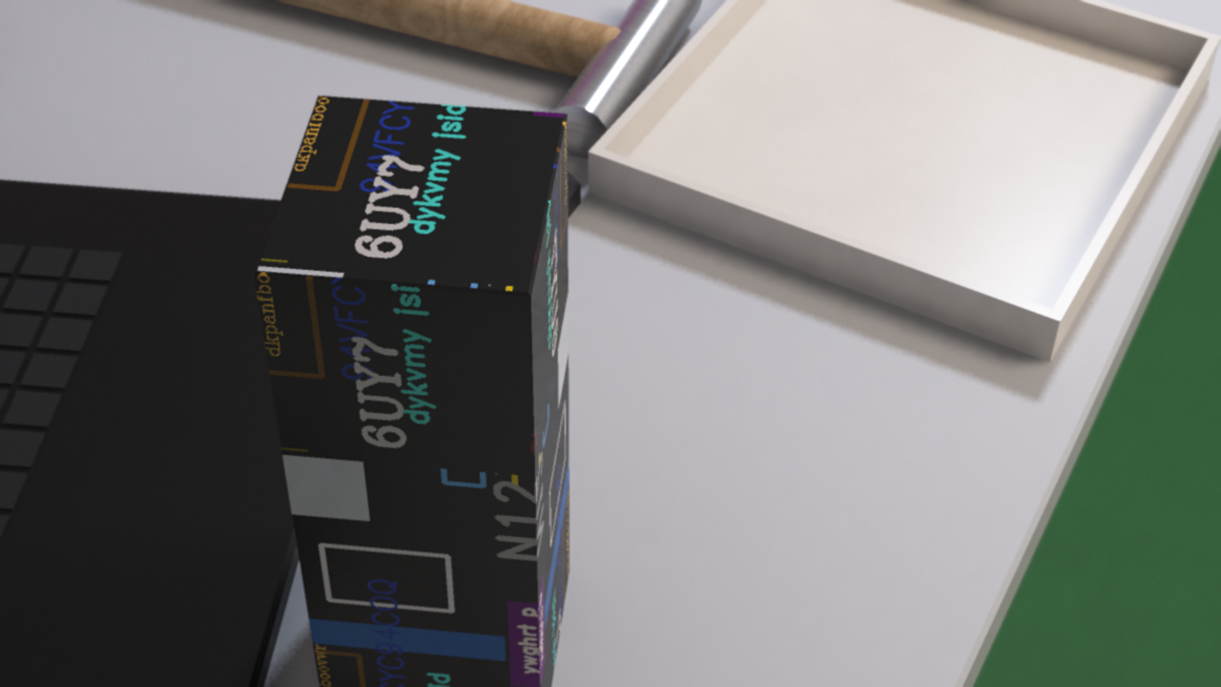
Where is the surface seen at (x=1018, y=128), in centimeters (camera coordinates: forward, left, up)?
(80.9, -17.3, 9.1)

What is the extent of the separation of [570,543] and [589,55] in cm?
25.5

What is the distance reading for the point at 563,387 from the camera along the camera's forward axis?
21.98 inches

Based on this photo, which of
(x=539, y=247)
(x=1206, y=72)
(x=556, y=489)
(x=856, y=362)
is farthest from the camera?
(x=1206, y=72)

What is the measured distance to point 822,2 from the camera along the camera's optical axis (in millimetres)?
875

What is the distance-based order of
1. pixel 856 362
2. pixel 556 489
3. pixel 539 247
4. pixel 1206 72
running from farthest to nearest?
1. pixel 1206 72
2. pixel 856 362
3. pixel 556 489
4. pixel 539 247

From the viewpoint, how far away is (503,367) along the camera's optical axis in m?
0.47

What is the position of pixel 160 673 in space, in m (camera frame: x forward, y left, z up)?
(0.591, 0.139, -0.102)

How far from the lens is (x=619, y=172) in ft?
2.50

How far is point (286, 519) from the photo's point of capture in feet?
2.09

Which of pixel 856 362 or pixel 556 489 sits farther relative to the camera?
pixel 856 362

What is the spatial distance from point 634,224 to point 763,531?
16.6 centimetres

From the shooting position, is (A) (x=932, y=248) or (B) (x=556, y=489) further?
(A) (x=932, y=248)

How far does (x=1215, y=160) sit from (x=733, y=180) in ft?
5.07

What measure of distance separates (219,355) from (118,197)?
10.3 cm

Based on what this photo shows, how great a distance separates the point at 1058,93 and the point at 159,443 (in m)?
0.41

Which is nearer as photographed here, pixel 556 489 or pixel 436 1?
pixel 556 489

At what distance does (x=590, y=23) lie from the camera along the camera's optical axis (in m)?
0.82

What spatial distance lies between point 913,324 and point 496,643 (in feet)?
0.81

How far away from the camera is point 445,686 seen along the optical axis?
0.57 metres

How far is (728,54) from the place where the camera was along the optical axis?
2.771 ft

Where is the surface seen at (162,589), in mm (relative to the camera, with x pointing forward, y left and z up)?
(615, 144, -79)

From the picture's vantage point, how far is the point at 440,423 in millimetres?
488
